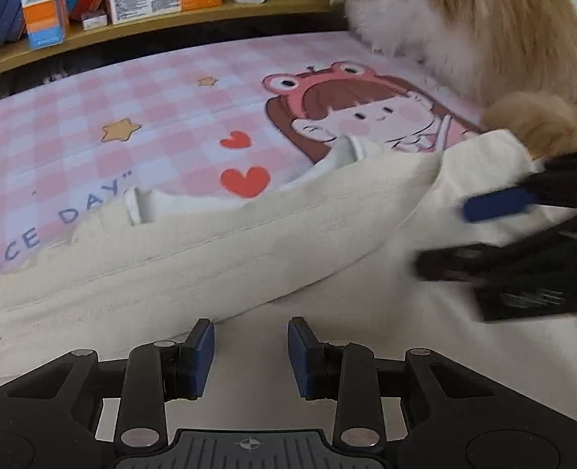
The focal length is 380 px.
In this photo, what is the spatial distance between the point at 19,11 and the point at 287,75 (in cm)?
35.4

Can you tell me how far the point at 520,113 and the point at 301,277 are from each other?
0.323 meters

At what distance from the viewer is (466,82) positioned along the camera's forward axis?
0.364 m

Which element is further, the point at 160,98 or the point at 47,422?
the point at 160,98

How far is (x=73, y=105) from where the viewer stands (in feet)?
1.012

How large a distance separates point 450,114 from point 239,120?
0.215 m

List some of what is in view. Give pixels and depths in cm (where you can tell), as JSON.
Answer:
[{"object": "white collar", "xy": [170, 207], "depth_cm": 21.4}, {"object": "thick band", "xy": [150, 272]}, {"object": "pink checked sheet", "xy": [50, 141], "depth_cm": 26.8}, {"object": "bookshelf", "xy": [176, 19], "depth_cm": 39.1}, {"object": "fluffy orange-and-white cat", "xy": [478, 15], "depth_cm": 31.8}, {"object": "cream garment", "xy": [352, 313], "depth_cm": 18.4}]

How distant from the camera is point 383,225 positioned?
21.7cm

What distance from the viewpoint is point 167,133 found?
0.282 metres

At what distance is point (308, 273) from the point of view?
0.192 metres

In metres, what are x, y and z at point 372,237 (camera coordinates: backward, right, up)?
(-0.212, 0.048, -0.002)

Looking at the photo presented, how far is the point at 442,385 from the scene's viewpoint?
0.082 meters

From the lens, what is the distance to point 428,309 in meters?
0.192

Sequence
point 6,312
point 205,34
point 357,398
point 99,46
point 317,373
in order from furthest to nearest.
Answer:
point 205,34 → point 99,46 → point 6,312 → point 317,373 → point 357,398

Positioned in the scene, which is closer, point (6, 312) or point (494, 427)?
point (494, 427)

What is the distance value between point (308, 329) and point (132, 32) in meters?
0.414

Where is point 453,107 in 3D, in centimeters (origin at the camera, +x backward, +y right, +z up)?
(-36.1, 17.9, 13.4)

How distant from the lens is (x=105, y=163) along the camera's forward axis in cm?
25.3
